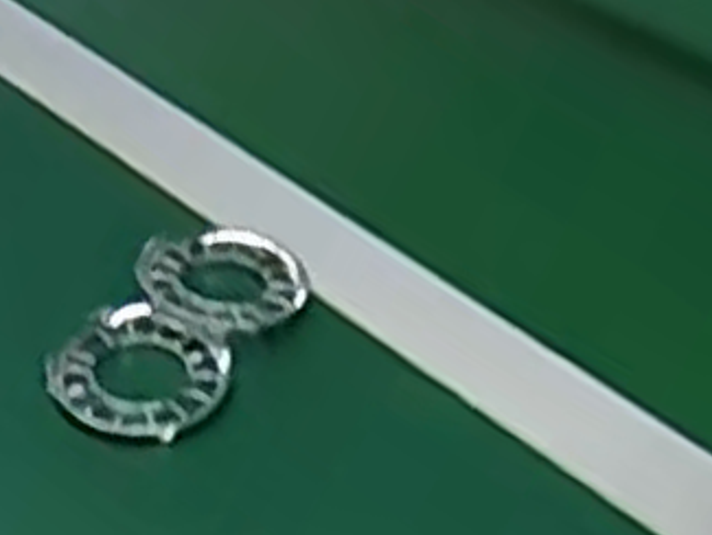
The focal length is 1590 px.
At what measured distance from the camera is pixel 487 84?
2.544 feet

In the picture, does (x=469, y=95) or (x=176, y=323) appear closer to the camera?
(x=176, y=323)

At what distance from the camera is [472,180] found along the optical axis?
2.547 ft

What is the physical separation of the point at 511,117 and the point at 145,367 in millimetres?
307

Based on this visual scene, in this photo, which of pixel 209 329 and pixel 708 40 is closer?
pixel 209 329

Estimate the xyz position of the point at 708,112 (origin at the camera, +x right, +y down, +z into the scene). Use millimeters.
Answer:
(175, -77, 814)

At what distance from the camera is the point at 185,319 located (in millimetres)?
534

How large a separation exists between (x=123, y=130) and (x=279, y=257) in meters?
0.094

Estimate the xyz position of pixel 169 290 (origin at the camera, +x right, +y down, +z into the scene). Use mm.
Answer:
(-63, 8, 539)

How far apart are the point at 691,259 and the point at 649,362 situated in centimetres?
5.5

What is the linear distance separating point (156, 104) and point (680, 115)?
29.1cm

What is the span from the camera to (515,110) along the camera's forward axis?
0.777 metres

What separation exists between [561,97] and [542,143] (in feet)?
0.079

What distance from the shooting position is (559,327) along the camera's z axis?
2.625 feet

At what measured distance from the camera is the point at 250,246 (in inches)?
22.18

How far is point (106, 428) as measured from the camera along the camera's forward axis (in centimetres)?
50.5

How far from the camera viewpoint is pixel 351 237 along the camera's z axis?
2.080ft

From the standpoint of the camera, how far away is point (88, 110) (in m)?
0.616

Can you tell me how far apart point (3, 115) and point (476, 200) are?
267 mm

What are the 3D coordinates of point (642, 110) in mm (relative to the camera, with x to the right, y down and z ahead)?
(140, -77, 796)
